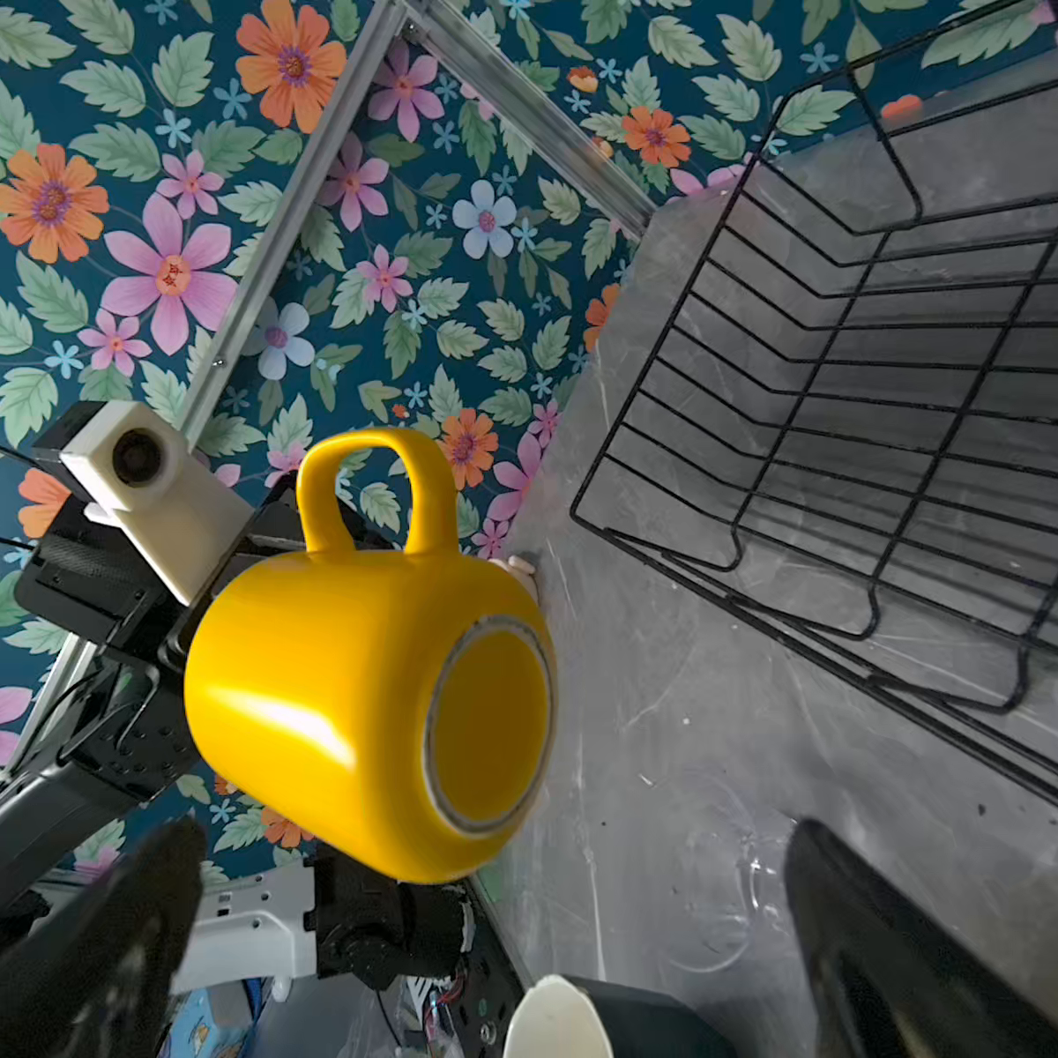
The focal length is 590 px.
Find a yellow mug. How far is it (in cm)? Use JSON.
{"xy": [370, 666], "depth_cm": 13.4}
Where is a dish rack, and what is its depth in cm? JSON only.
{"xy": [947, 446], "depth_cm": 35.8}
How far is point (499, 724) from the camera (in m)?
0.150
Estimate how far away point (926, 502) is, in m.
0.357
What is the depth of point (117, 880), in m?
0.074
